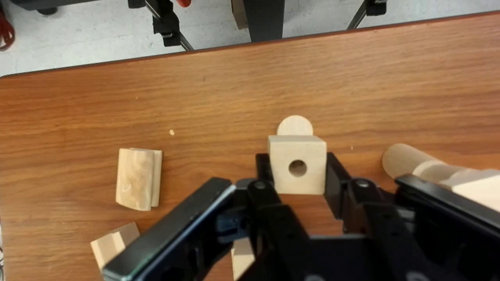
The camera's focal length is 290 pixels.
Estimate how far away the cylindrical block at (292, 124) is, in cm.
23.7
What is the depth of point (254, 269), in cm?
8.4
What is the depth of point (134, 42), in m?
1.089
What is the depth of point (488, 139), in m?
0.253
